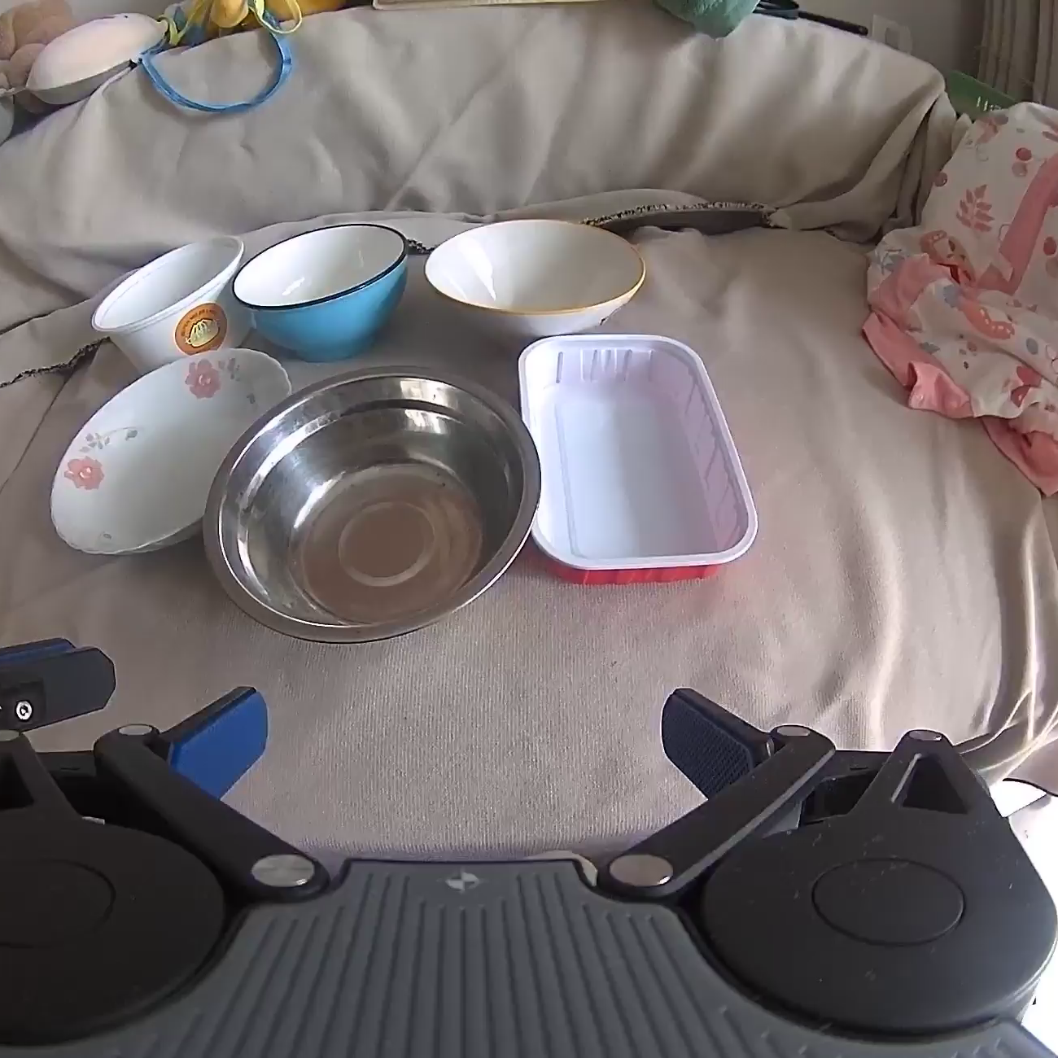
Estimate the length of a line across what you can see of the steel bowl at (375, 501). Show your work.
Actual span ≈ 16.8 cm
Edge pixels: (213, 568), (532, 439)
Span in pixels = √((532 − 213)² + (568 − 439)²) = 344 px
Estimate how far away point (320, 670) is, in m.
0.299
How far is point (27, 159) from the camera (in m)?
0.457
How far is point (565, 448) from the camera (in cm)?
35.8
